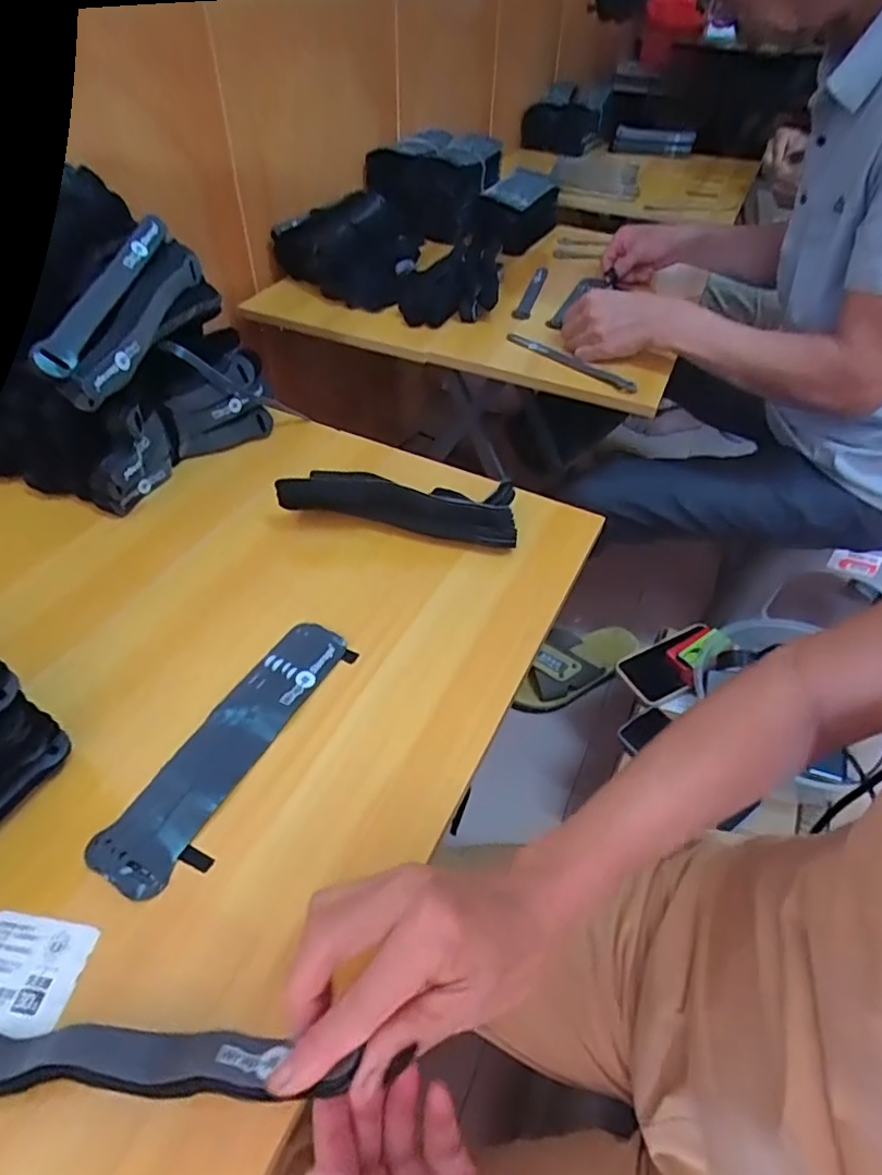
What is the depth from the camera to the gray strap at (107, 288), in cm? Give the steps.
Edges: (165, 225), (41, 372)
Physical size parallel to the image plane ≈ 15.5 cm
Size in the image = √((165 - 41)² + (372 - 225)²) = 192 px
Focal length ≈ 600 px
Distance from the camera = focal length × physical size / size in the image = 600 × 15.5 / 192 = 48.4 cm
